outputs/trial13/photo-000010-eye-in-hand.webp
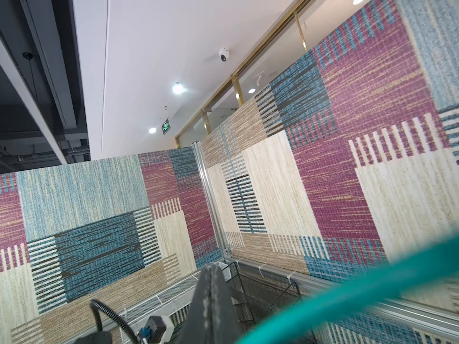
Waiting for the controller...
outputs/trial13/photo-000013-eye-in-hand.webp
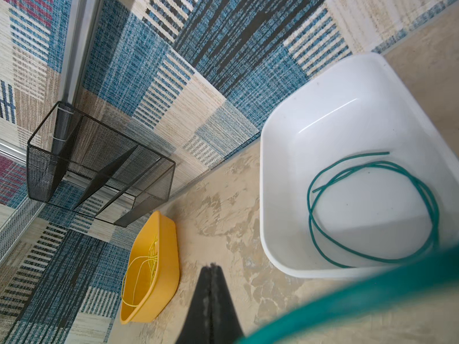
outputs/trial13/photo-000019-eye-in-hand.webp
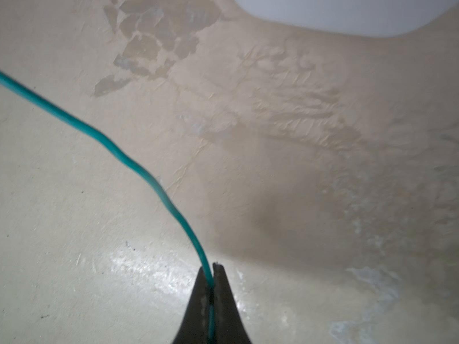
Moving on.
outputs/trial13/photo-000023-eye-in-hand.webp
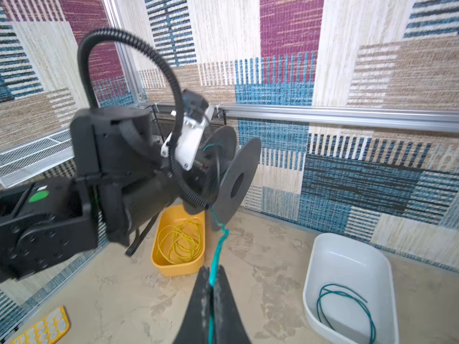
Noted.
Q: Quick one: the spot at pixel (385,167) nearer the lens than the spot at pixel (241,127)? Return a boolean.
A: true
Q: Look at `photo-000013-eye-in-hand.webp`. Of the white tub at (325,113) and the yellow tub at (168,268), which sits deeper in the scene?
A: the yellow tub
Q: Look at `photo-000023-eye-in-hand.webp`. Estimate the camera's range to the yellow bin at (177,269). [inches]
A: 21.2 inches
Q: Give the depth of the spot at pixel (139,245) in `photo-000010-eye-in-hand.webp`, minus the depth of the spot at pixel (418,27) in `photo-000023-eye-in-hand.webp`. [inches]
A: 14.4 inches
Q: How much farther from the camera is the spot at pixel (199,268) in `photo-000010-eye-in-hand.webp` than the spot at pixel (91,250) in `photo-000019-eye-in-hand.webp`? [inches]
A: 29.0 inches
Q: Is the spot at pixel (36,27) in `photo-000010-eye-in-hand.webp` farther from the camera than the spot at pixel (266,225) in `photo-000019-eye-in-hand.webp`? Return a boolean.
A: true
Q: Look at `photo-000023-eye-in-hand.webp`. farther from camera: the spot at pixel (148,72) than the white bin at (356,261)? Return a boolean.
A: true
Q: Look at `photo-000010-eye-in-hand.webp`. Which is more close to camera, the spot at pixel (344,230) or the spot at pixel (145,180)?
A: the spot at pixel (344,230)
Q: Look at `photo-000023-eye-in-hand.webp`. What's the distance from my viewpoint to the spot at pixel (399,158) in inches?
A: 20.1 inches
